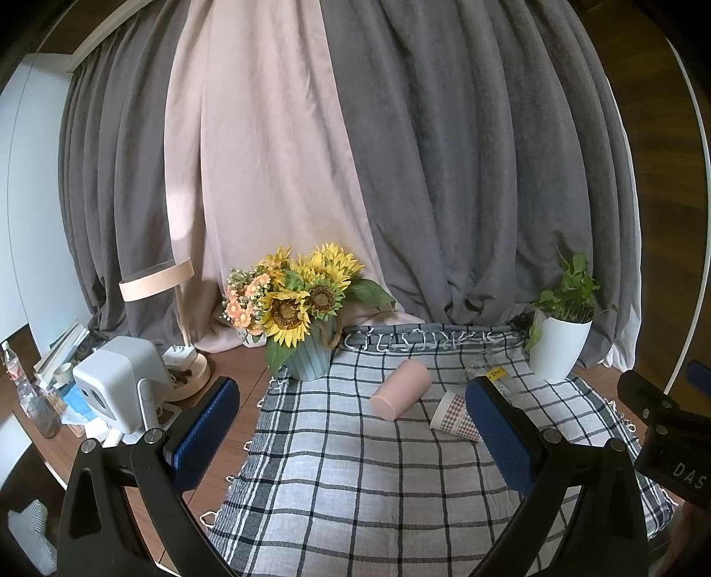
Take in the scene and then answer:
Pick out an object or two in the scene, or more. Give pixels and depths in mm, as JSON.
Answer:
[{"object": "lamp", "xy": [157, 281], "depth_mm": 427}, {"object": "pink cup", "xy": [401, 394], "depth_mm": 452}, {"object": "green plant", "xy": [561, 342], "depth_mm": 432}]

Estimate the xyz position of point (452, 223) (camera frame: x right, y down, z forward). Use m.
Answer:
(0.215, -0.168, 0.546)

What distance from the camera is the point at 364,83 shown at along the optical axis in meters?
0.46

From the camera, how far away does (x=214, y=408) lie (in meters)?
0.08

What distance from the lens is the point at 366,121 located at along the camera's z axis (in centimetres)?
50.2

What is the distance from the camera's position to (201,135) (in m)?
0.49

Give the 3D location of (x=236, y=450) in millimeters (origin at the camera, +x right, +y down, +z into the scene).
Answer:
(-204, 263, 398)

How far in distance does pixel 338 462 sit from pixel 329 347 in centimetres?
24.1

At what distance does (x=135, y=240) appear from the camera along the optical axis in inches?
22.71

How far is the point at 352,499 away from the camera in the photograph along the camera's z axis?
1.016 ft

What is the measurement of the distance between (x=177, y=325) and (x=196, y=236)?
294 mm

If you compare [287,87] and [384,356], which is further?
[384,356]

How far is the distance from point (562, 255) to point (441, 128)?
40.5 centimetres

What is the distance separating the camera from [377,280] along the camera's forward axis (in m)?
0.65

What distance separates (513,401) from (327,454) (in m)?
0.37

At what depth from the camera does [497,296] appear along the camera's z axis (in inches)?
22.47

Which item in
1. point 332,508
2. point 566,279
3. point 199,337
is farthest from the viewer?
point 199,337

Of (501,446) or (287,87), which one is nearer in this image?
(501,446)
